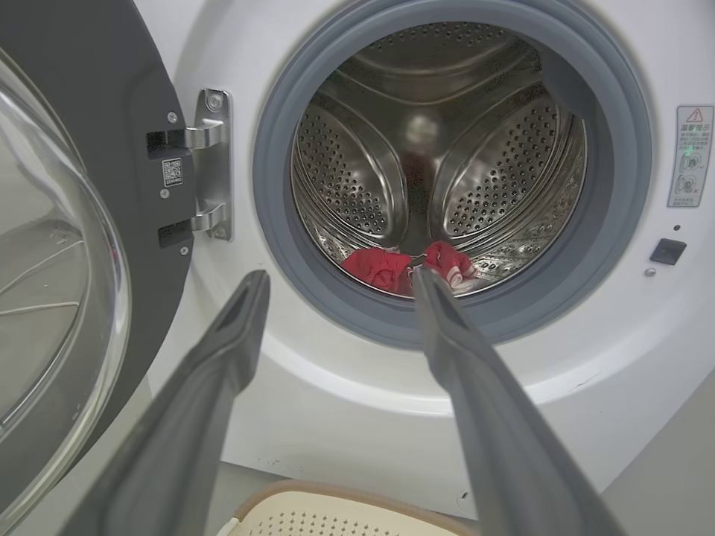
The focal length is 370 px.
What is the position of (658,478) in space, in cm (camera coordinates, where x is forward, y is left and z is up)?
(67.1, -55.3, -38.7)

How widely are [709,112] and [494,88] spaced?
40.0cm

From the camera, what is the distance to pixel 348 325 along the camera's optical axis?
410mm

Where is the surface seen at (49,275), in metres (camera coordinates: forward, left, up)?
(0.230, 0.199, -0.005)

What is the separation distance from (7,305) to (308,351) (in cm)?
28.0

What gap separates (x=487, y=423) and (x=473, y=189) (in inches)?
27.16

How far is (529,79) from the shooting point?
23.79 inches

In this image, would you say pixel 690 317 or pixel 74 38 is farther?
pixel 690 317

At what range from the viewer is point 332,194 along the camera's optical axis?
2.443 ft

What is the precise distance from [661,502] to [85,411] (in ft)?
2.827

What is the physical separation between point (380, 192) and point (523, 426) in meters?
0.685

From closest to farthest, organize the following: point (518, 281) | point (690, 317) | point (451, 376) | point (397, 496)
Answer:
point (451, 376) < point (690, 317) < point (518, 281) < point (397, 496)

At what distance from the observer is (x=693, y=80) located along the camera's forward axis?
0.255m

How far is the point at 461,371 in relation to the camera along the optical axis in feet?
0.255

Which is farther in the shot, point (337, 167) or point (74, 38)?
point (337, 167)

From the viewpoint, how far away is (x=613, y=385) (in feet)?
1.235

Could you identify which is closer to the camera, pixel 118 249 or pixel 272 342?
pixel 118 249

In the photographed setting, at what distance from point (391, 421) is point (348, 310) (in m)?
0.156

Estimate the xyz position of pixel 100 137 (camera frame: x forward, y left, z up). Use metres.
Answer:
(0.224, 0.163, 0.083)

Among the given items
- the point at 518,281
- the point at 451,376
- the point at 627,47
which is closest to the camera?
the point at 451,376

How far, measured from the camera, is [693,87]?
0.845ft

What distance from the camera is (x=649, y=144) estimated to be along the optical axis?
28.2cm

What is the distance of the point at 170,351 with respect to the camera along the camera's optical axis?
442mm
